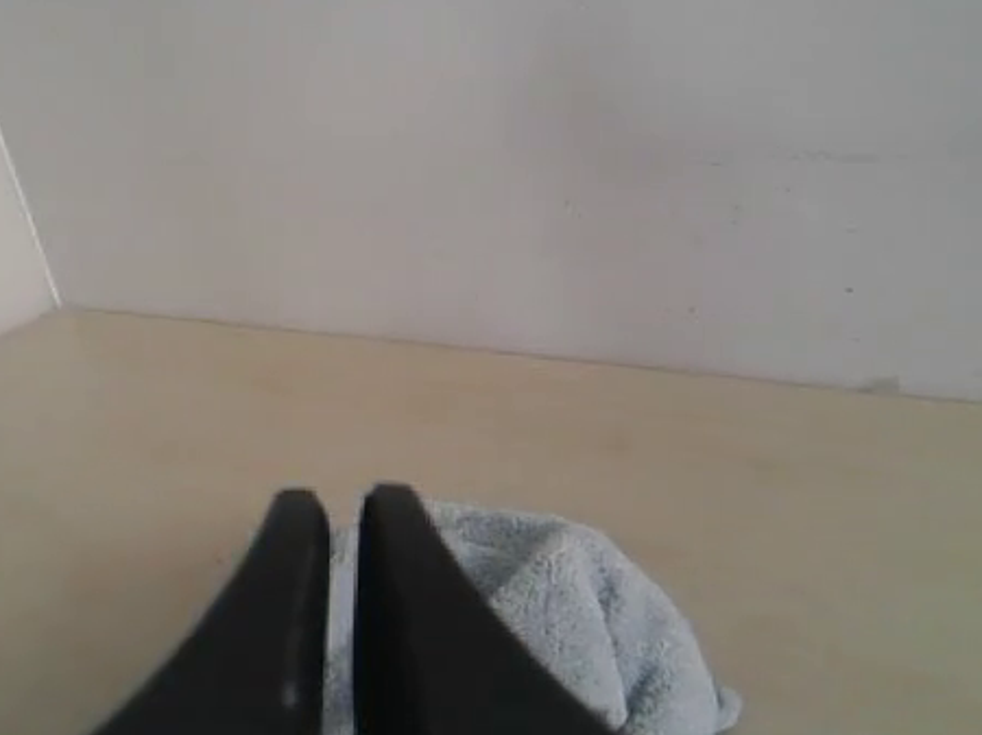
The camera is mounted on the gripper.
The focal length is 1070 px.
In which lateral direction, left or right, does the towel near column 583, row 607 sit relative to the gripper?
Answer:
right
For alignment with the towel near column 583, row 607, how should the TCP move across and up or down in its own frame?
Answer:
90mm to the right and 182mm down
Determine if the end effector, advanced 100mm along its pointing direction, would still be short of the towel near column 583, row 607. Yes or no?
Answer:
yes
